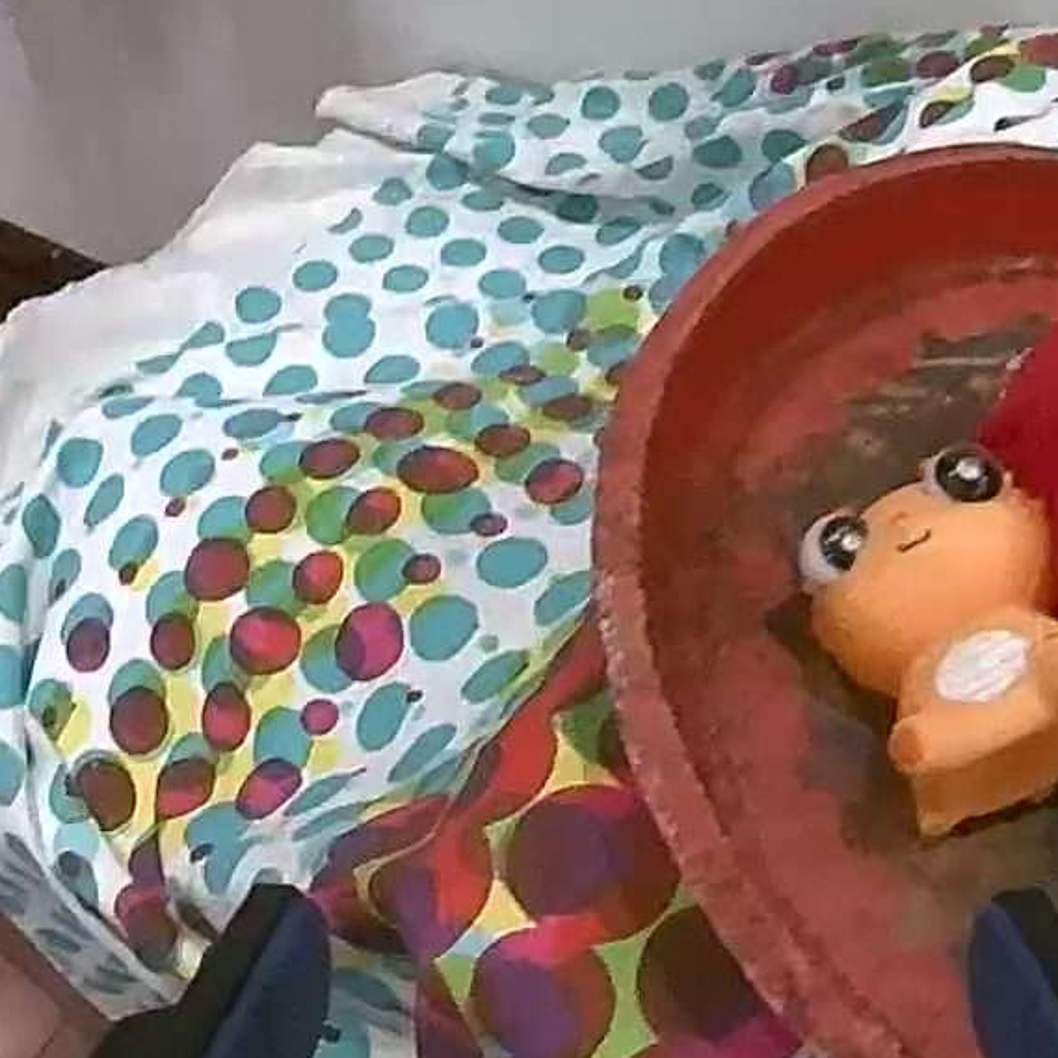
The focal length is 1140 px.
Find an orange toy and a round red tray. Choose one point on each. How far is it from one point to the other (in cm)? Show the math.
Orange toy: pixel (926, 586), depth ≈ 21.7 cm
Round red tray: pixel (845, 343), depth ≈ 31.6 cm
Offset across the image ≈ 7.0 cm
Depth offset = 31.6 − 21.7 = 9.9 cm
Straight-line distance = √(offset across the image² + depth offset²) = √(7.0² + 9.9²) = 12.1 cm
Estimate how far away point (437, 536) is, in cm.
38.5
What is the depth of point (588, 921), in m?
0.215
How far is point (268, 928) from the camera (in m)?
0.100
